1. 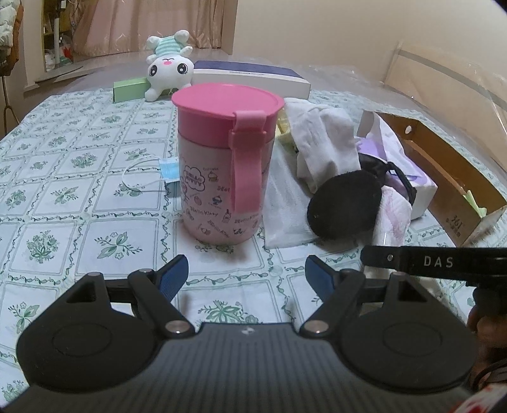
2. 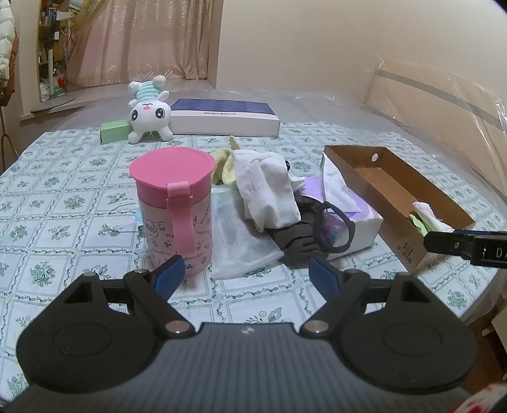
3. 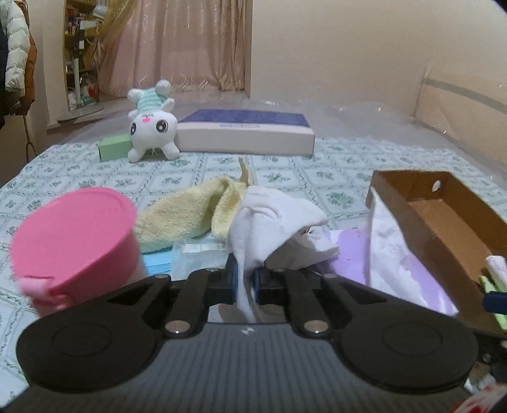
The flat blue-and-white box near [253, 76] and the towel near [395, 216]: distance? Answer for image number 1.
Just about 52.3 cm.
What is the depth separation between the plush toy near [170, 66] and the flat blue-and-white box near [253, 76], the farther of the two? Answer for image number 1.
Estimated 8.8 cm.
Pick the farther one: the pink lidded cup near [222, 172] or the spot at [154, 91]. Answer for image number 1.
The spot at [154, 91], by depth.
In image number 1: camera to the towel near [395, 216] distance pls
19.8 cm from the camera.
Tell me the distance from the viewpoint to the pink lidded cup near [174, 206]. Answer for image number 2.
I'd say 21.1 cm.
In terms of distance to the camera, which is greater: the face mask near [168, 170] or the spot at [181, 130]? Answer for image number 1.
The face mask near [168, 170] sits farther back.
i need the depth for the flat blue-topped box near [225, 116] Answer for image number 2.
About 65.3 cm.
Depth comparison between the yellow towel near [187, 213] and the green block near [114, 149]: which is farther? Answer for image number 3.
The green block sits farther back.
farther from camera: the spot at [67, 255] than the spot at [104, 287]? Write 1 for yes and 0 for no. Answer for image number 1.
1
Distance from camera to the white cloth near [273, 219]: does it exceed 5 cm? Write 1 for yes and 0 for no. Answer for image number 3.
1
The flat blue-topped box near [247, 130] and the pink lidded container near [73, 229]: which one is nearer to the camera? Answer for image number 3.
It's the pink lidded container.
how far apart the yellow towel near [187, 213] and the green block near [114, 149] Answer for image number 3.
Roughly 38.6 cm.
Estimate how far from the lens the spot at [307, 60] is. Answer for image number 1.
Close to 131.7 cm.
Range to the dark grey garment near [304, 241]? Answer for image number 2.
29.2 cm from the camera.
